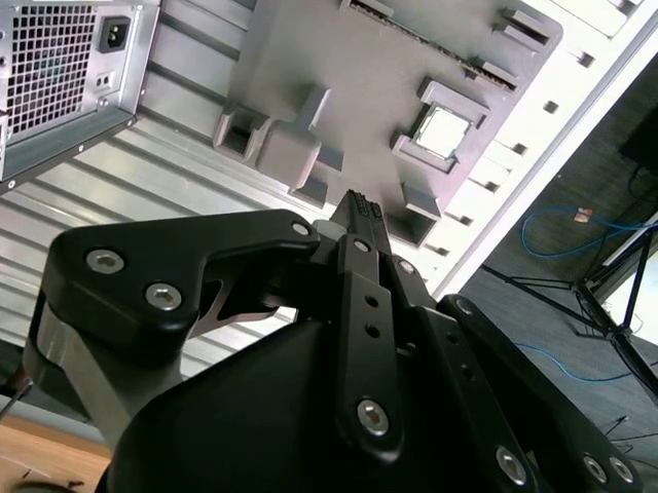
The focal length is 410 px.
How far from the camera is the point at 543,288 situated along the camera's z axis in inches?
55.54

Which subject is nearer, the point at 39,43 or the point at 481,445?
the point at 481,445

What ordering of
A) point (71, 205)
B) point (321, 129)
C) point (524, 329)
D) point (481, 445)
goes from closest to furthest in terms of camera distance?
point (481, 445)
point (321, 129)
point (71, 205)
point (524, 329)

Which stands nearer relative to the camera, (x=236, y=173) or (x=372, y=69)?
(x=372, y=69)

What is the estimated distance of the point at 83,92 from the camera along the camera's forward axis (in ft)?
0.944

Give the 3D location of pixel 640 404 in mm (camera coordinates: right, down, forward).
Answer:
(1341, 688, 1730)

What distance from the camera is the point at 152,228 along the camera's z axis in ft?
0.287

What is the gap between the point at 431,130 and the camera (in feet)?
1.084

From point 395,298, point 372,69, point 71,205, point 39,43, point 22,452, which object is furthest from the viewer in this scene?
point 22,452

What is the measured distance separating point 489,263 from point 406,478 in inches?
57.64

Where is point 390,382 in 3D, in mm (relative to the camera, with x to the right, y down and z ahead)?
(11, 25, 73)

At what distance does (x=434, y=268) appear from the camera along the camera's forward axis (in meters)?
0.423

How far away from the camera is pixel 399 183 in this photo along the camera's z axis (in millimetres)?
369

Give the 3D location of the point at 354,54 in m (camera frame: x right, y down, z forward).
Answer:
(0.020, -0.149, 0.317)

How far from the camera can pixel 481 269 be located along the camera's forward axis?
56.47 inches

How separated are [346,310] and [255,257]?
2.8cm

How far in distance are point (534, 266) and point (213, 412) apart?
1539mm

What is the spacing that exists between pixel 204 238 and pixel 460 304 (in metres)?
0.075

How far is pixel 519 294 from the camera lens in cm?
147.7

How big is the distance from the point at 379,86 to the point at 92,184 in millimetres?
293

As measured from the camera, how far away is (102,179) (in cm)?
39.6

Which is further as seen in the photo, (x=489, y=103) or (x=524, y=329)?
(x=524, y=329)

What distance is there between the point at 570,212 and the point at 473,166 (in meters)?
1.137
